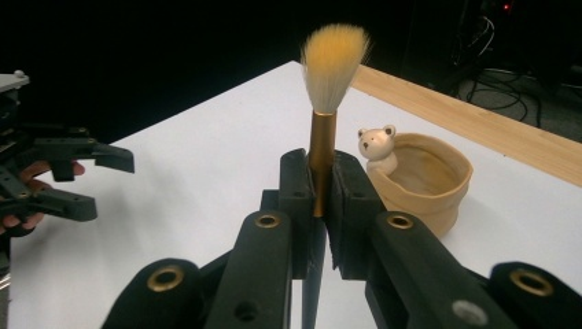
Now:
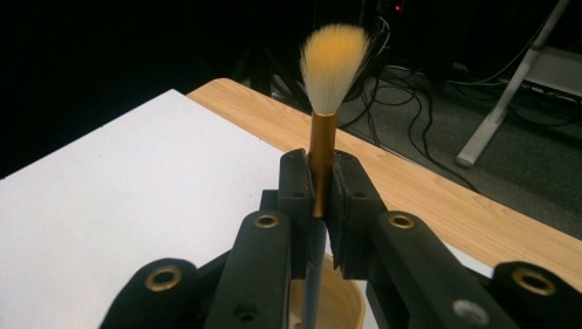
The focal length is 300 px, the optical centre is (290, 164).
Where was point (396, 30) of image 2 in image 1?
[502, 31]
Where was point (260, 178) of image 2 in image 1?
[370, 121]
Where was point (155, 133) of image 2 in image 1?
[282, 90]
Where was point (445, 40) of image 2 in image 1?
[565, 36]
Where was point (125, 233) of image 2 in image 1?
[265, 150]
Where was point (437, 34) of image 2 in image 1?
[554, 31]
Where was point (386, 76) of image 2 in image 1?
[486, 79]
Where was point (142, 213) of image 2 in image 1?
[276, 138]
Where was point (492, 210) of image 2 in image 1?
out of view
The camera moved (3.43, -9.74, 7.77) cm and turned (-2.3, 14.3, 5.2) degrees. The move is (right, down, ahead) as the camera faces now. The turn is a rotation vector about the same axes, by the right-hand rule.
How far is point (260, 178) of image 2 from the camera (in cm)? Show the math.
Same point in image 1: (370, 121)
Lens distortion: small
With the camera's turn undone = (370, 121) rotated by (2.3, -14.3, -5.2) degrees = (289, 107)
Parallax in y = 107 - 178 = -71 px
Pixels from centre = 107 - 164 = -57 px
Depth = (focal length * move down - pixels from centre * move ahead) / parallax = (300 * (-9.74) - (-57) * 7.77) / (-71) = (-2922 - (-442.89)) / (-71) = -2479.11 / (-71) = 34.9 cm
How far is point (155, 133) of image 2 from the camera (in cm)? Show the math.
Same point in image 1: (282, 90)
Lens distortion: small
With the camera's turn undone = (282, 90) rotated by (2.3, -14.3, -5.2) degrees = (197, 78)
Parallax in y = 78 - 133 = -55 px
Pixels from centre = 78 - 164 = -86 px
Depth = (focal length * move down - pixels from centre * move ahead) / parallax = (300 * (-9.74) - (-86) * 7.77) / (-55) = (-2922 - (-668.22)) / (-55) = -2253.78 / (-55) = 41.0 cm
